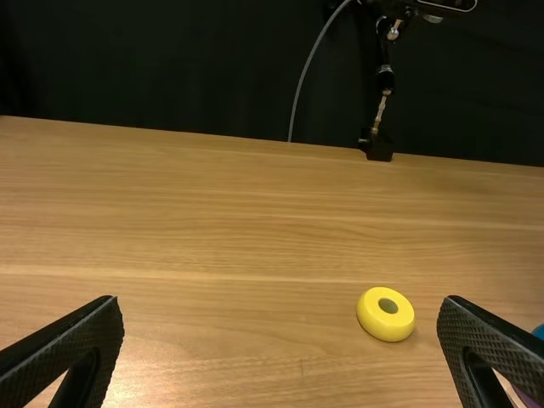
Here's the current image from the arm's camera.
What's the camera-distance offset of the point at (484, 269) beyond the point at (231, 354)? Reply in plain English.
It's 0.128 meters deeper.

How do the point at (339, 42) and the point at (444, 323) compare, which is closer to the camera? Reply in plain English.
I'd say the point at (444, 323).

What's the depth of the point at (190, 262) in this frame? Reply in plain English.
That's 0.320 meters.

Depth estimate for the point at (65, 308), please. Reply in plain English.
Looks like 0.258 meters.

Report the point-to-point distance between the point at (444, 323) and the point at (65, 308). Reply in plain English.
The distance is about 0.277 meters.

